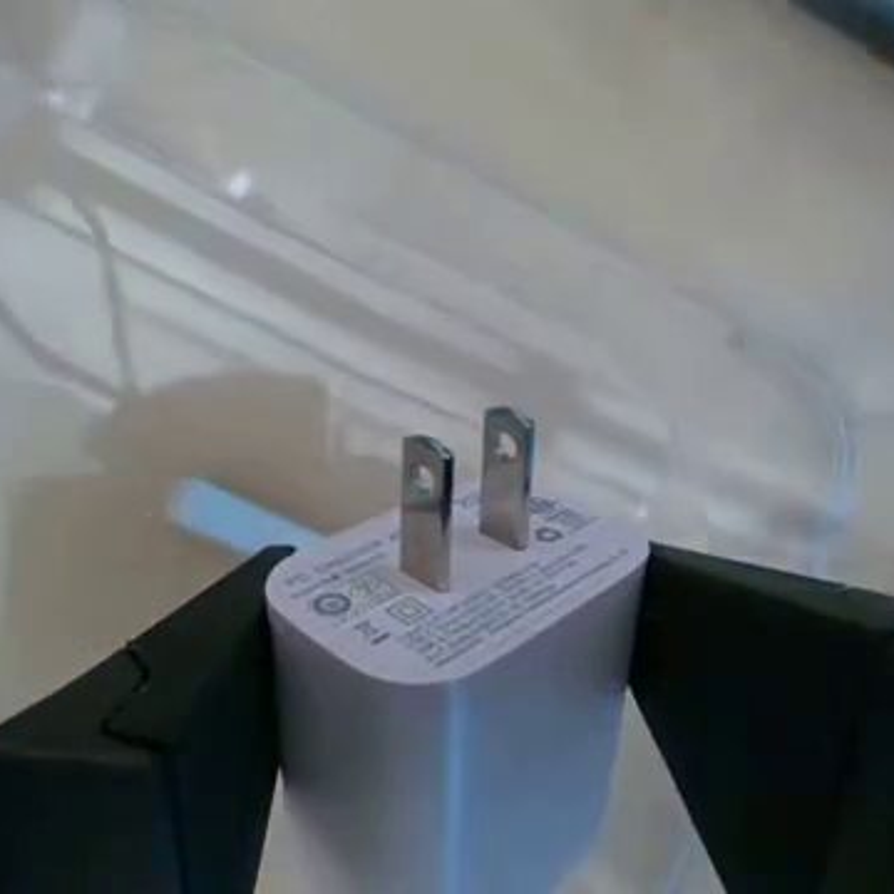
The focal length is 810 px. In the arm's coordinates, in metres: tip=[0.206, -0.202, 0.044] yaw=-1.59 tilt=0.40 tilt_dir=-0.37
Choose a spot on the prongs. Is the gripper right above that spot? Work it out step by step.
Prongs: pixel (430, 527)
Where the gripper would land: (465, 580)
Error right in the image ≈ -0.009 m
Error up in the image ≈ 0.009 m
Image right, in the arm's axes = (cos(yaw), sin(yaw)) = (cos(-1.59), sin(-1.59)) = (-0.019, -1.000)
Image up, in the arm's axes = (-sin(yaw), cos(yaw)) = (1.000, -0.019)
Move = error right × image right + error up × image up = -0.009 × (-0.019, -1.000) + 0.009 × (1.000, -0.019) = (0.009, 0.009) m
Goal = tip + move = (0.206, -0.202) + (0.009, 0.009) = (0.215, -0.193) m
Length of the move = √(0.009² + 0.009²) = 0.013 m
Lined up (within 0.02 m)? 0.013 < 0.02, so yes
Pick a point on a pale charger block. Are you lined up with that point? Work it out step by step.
Pale charger block: pixel (453, 634)
Where the gripper would land: (465, 580)
Error right in the image ≈ -0.008 m
Error up in the image ≈ -0.001 m
Image right, in the arm's axes = (cos(yaw), sin(yaw)) = (cos(-1.59), sin(-1.59)) = (-0.019, -1.000)
Image up, in the arm's axes = (-sin(yaw), cos(yaw)) = (1.000, -0.019)
Move = error right × image right + error up × image up = -0.008 × (-0.019, -1.000) + (-0.001) × (1.000, -0.019) = (-0.001, 0.008) m
Goal = tip + move = (0.206, -0.202) + (-0.001, 0.008) = (0.205, -0.194) m
Length of the move = √((-0.001)² + 0.008²) = 0.008 m
Lined up (within 0.02 m)? 0.008 < 0.02, so yes
